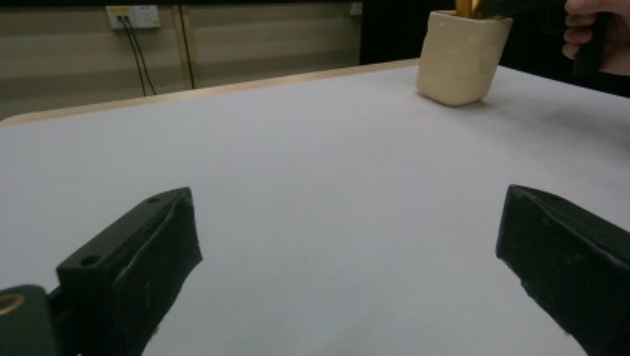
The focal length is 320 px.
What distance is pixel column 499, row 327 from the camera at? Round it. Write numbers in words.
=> Seventeen centimetres
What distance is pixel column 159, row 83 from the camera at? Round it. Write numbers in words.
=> One hundred thirty-seven centimetres
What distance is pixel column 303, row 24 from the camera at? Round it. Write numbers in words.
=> One hundred fifty-nine centimetres
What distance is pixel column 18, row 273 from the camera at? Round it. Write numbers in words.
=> Nineteen centimetres
